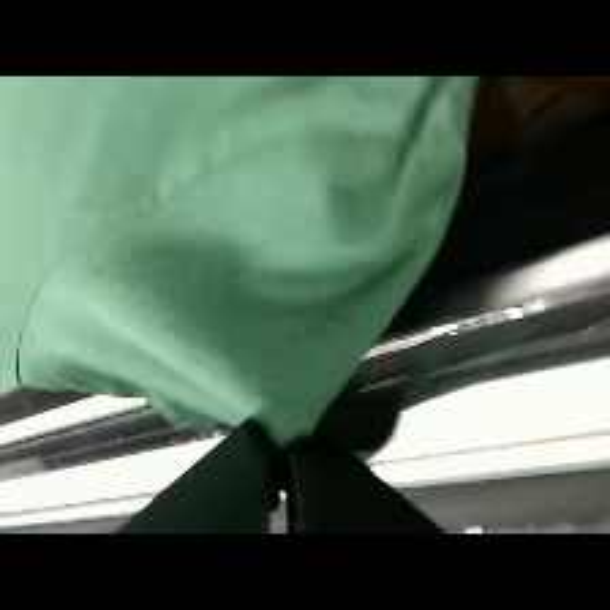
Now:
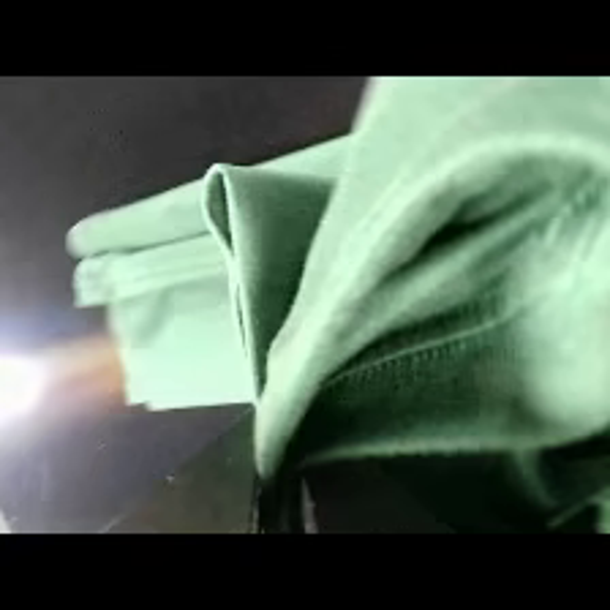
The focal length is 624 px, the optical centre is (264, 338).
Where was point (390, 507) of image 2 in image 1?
on the gripper
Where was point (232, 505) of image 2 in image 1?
on the gripper
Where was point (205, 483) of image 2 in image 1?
on the gripper
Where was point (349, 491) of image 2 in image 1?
on the gripper
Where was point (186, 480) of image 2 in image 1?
on the gripper
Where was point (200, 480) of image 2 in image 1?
on the gripper
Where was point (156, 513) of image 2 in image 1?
on the gripper
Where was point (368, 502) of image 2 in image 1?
on the gripper
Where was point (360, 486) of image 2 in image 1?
on the gripper
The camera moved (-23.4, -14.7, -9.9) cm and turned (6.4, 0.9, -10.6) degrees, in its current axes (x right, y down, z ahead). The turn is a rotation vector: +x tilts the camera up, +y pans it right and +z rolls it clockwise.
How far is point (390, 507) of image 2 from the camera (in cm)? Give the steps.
In image 1: it moves with the camera, so can't triangulate
Depth ≈ 10.7 cm
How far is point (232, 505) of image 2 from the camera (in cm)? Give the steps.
In image 1: it moves with the camera, so can't triangulate
Depth ≈ 10.9 cm
